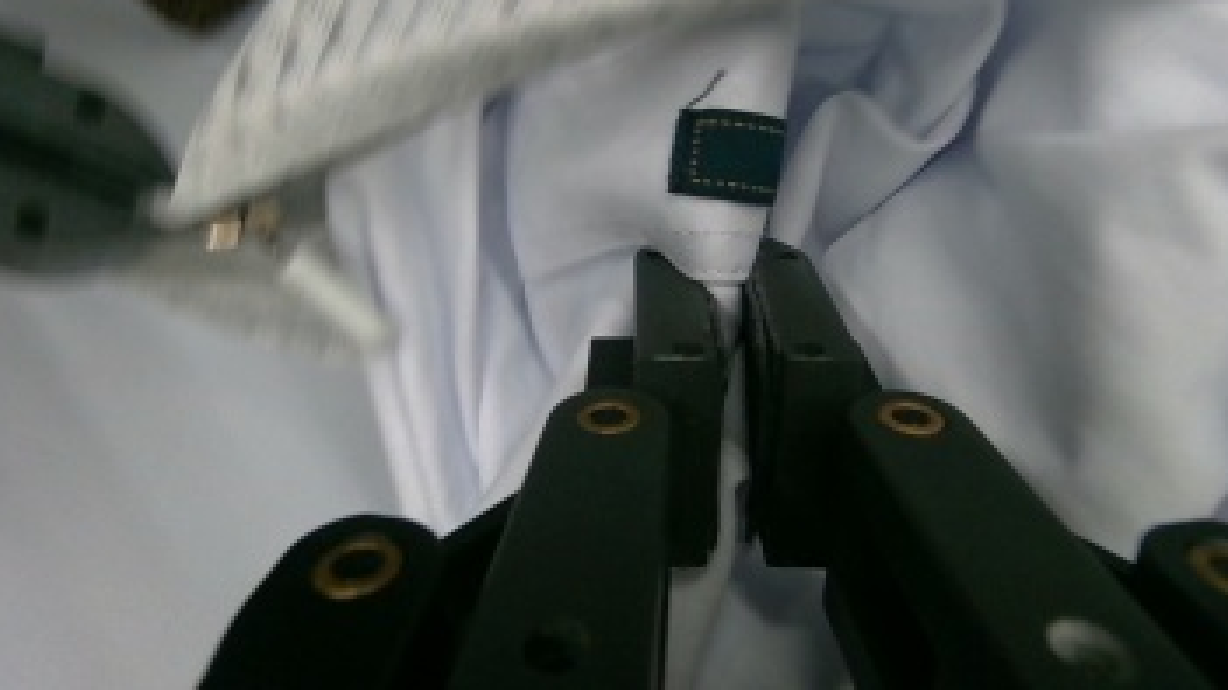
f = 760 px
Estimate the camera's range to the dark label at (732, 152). The dark label at (732, 152) sits about 3.7 inches away.
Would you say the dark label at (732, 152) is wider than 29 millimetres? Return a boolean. False
